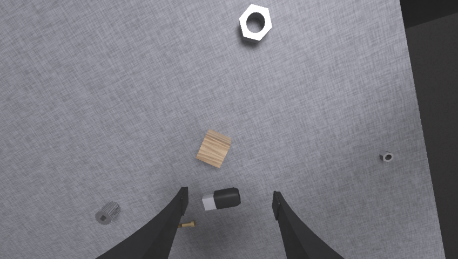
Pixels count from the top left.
1. How would the gripper need to translate, in its own coordinates, for its tips to touch the cube? (in millimeters)
left 22, up 9 and forward 78
2. What lateral and vertical jog brings the TCP onto the line toward the bolt? (in millimeters)
left 70 and down 131
3. In order to align with the nut at (258,14), should the arm translate left or right?
right
4. need to line the fingers up with the nut at (388,157), which way, left or right?
right
